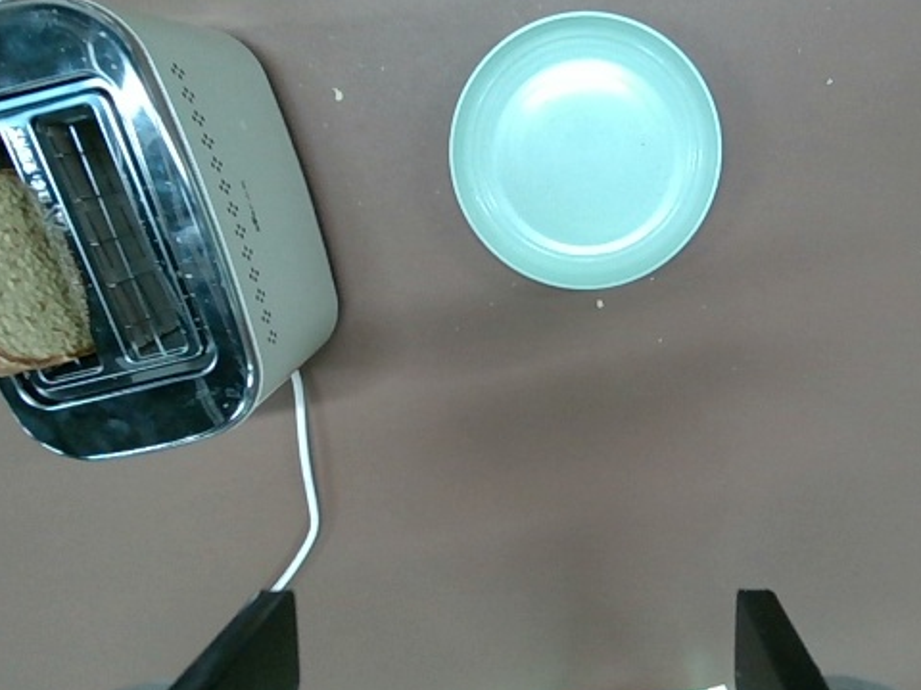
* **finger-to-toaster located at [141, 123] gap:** 34.6 cm
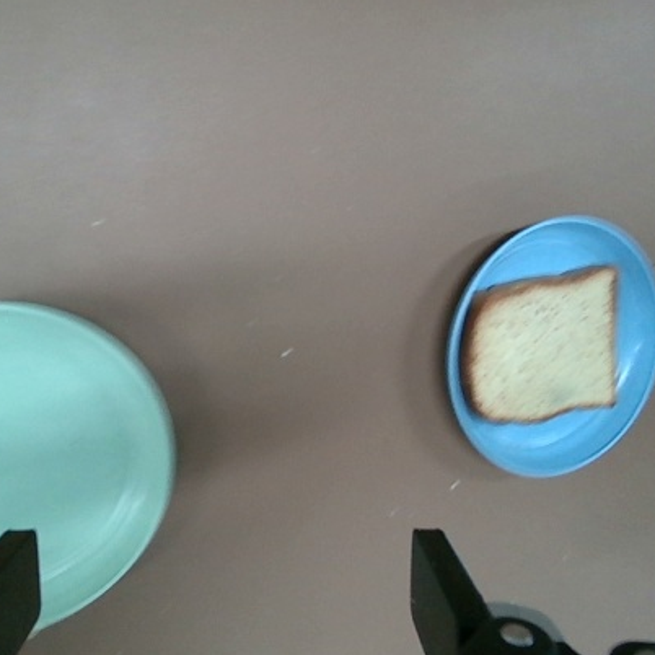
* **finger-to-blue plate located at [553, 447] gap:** 41.9 cm
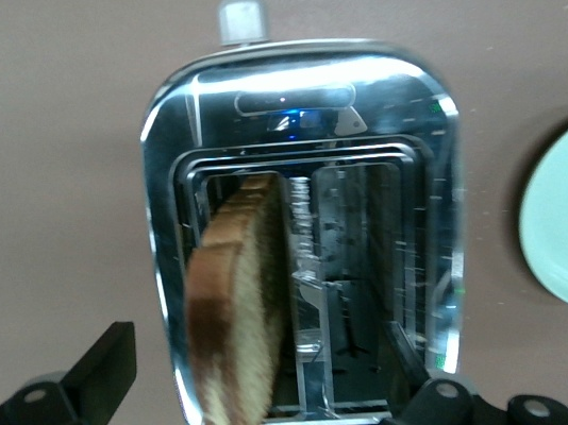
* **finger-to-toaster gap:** 9.6 cm
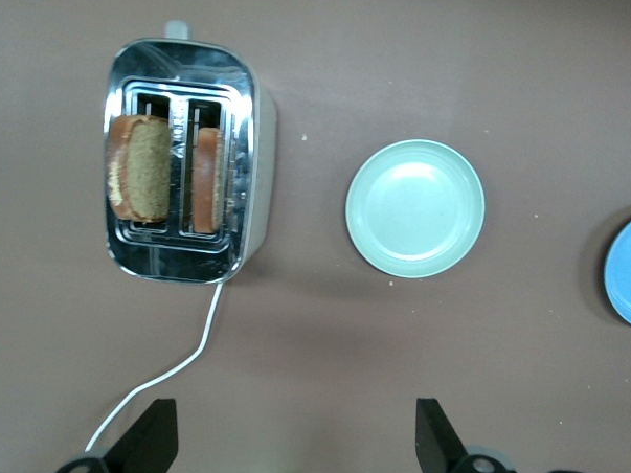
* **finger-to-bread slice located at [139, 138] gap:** 32.7 cm
